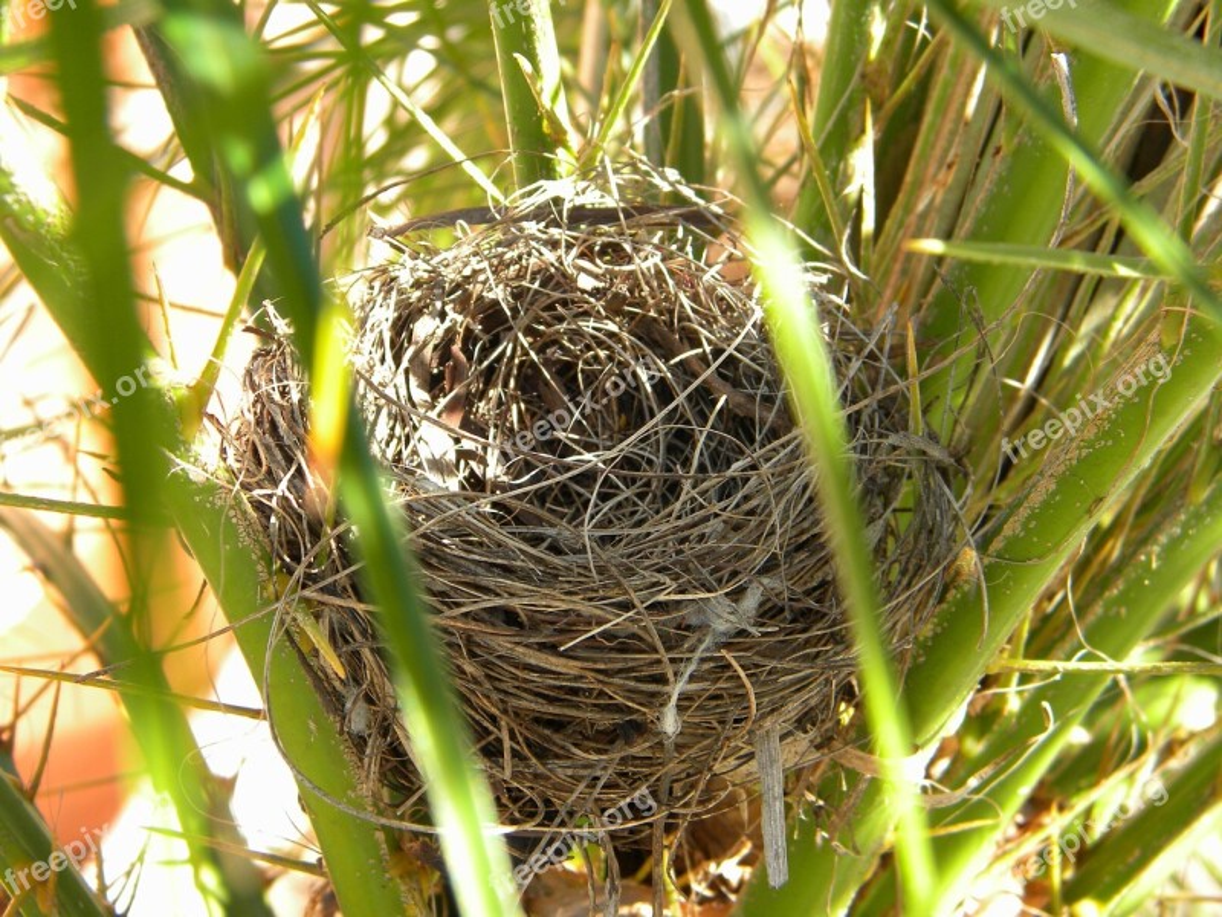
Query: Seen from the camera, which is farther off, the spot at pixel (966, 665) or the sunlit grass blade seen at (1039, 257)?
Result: the spot at pixel (966, 665)
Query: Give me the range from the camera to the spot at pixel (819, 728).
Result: approx. 38.7 centimeters
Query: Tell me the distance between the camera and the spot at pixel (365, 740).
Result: approx. 37.6 centimeters
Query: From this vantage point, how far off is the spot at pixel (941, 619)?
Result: approx. 38.0 centimeters
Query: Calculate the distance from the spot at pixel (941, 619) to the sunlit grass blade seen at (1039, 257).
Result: approx. 11.5 centimeters
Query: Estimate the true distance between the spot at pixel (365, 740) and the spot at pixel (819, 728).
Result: approx. 9.6 centimeters
